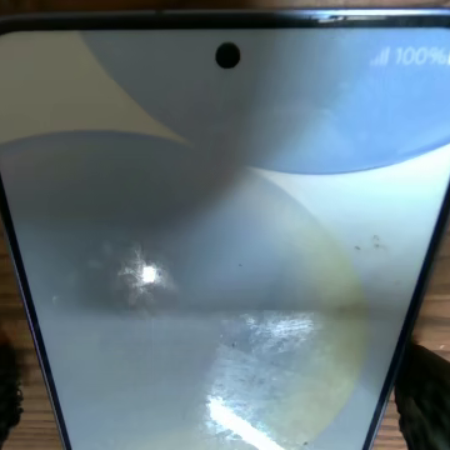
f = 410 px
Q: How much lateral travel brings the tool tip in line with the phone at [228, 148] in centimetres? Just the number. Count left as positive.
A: -0.6
